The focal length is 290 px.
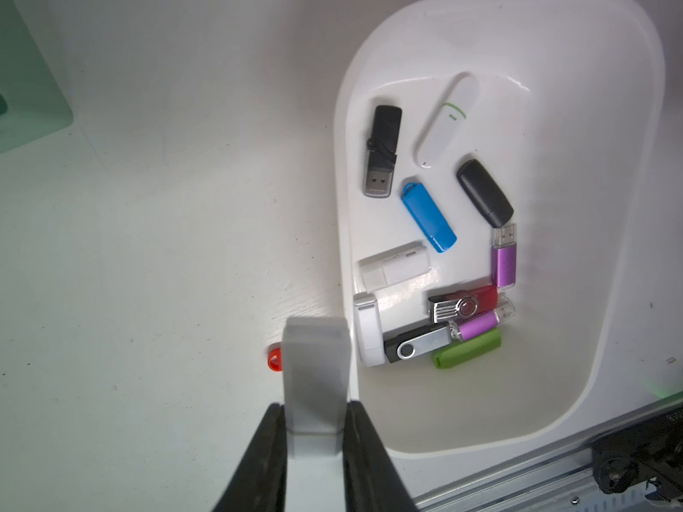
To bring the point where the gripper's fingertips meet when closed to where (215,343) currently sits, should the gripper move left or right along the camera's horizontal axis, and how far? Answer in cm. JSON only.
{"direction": "left", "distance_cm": 9.4}

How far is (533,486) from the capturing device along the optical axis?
1.104 feet

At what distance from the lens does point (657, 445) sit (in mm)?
327

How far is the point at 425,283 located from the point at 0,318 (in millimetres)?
321

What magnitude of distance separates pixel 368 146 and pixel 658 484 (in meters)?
0.469

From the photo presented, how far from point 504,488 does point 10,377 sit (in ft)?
1.563

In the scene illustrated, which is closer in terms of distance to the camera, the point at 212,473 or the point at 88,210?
the point at 88,210

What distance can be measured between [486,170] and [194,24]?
0.212m

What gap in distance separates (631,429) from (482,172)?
1.082ft

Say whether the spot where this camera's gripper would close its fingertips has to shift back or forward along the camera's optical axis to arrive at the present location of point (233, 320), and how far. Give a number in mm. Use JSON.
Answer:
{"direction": "forward", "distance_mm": 124}

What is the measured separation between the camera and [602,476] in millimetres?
330

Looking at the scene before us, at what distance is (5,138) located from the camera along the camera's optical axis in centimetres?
14.4

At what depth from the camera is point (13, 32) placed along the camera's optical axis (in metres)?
0.136

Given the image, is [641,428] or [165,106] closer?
[165,106]

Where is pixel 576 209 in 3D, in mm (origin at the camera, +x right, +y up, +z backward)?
(155, 29, -204)

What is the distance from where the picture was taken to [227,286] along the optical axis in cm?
21.1

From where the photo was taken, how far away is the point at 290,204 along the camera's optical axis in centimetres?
20.1

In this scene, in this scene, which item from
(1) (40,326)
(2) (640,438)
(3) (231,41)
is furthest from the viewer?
(2) (640,438)

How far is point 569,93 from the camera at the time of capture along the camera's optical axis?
0.191m

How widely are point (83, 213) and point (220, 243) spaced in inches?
3.58

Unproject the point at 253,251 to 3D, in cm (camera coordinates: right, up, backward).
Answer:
(-6.5, 0.3, -20.6)

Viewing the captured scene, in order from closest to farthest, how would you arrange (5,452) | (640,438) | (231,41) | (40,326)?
(231,41) → (40,326) → (5,452) → (640,438)

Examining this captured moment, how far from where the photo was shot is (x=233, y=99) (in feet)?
0.576

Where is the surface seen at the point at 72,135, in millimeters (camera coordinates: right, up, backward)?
(-168, 71, -165)

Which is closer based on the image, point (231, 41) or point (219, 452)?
point (231, 41)

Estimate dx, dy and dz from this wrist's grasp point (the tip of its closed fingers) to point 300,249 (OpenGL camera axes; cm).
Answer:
(-2.4, 5.4, -11.7)

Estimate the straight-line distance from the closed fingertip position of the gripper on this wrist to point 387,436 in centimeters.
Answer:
13.7
